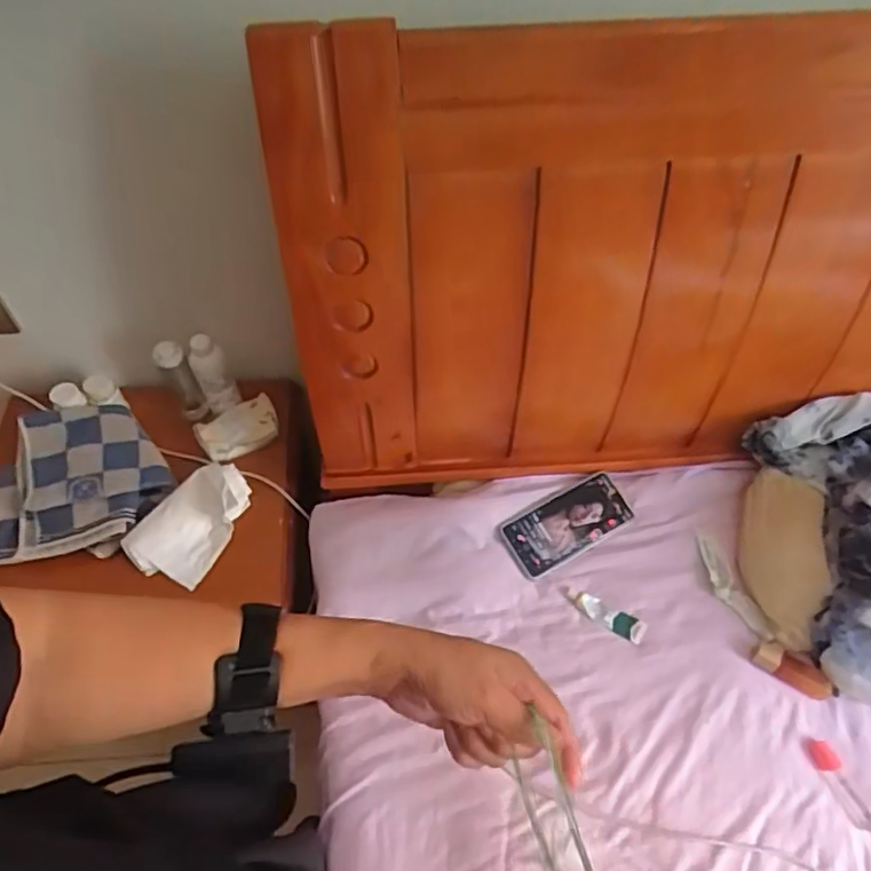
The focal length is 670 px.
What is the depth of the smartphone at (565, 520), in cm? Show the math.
Edge pixels: (511, 556), (620, 492)
True size parallel to the image plane ≈ 15.8 cm
Size in pixels = √((620 − 511)² + (556 − 492)²) = 126 px
Depth = focal length × true size ÷ size in pixels = 670 × 15.8 ÷ 126 = 84.0 cm
